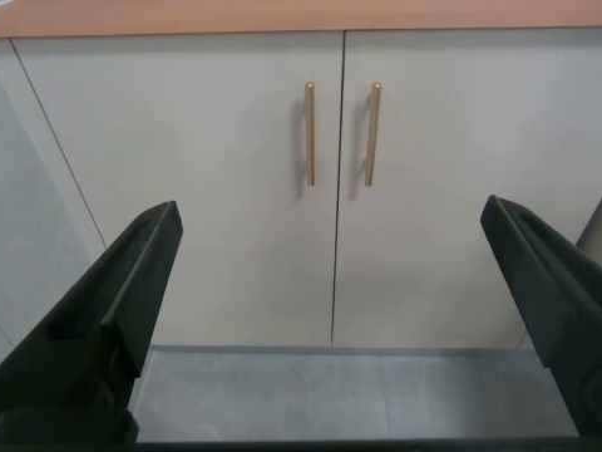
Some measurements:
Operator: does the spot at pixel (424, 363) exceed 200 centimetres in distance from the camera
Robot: No
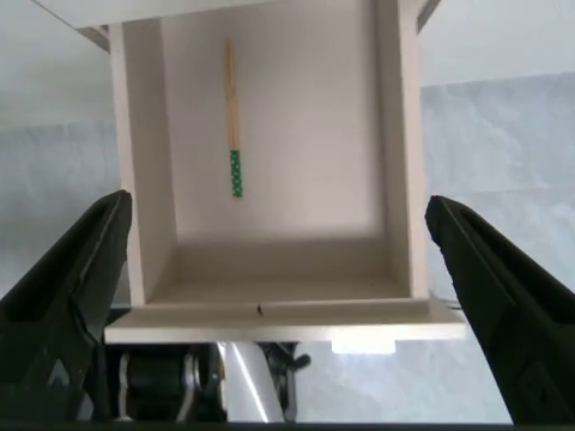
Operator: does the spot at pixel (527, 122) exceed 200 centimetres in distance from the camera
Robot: No
